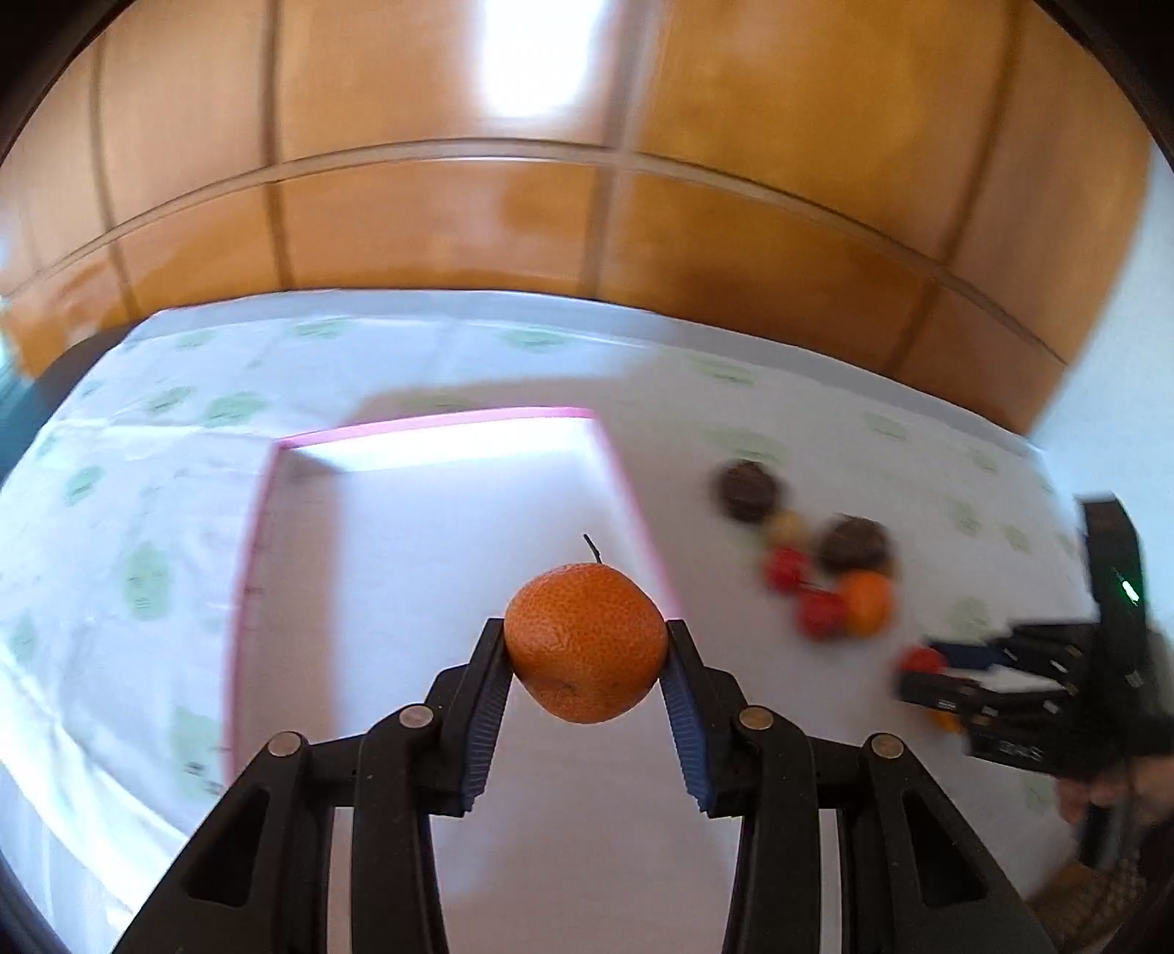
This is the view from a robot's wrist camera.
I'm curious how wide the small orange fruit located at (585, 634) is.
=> About 3.5 cm across.
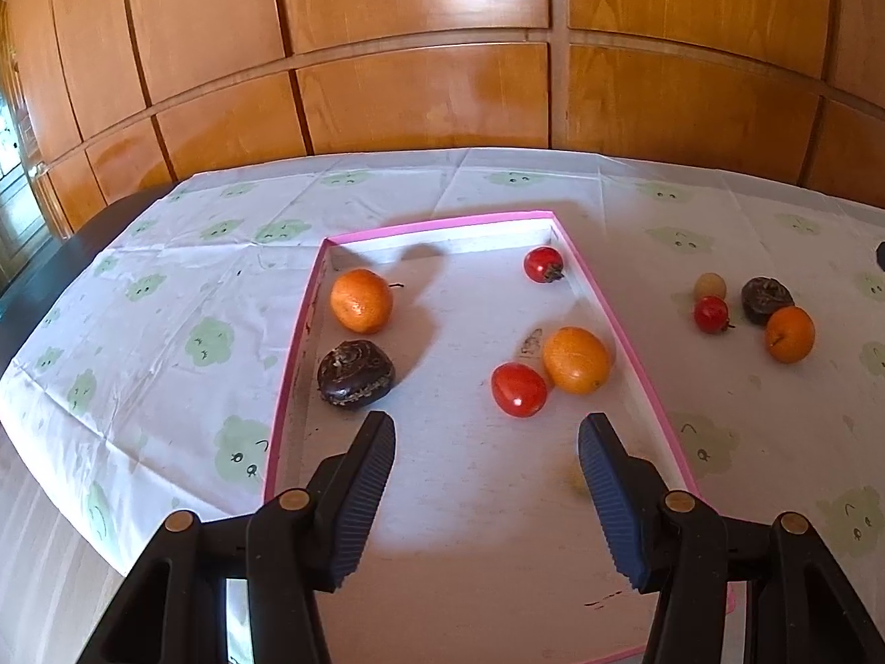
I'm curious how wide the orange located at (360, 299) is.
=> About 4.1 cm across.
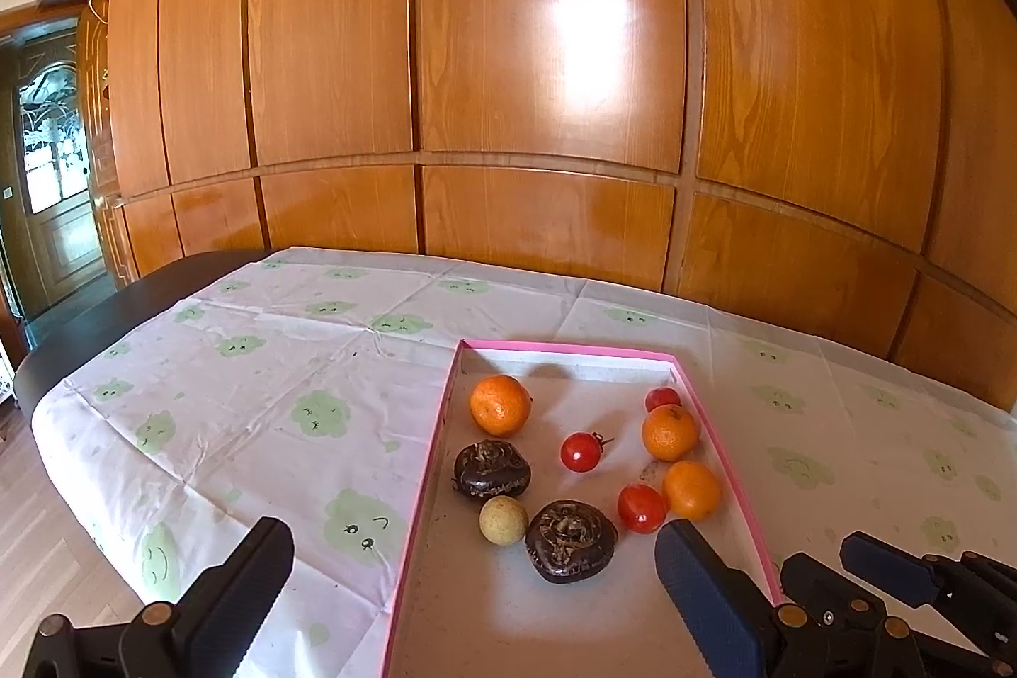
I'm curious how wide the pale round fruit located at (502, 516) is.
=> About 2.5 cm across.
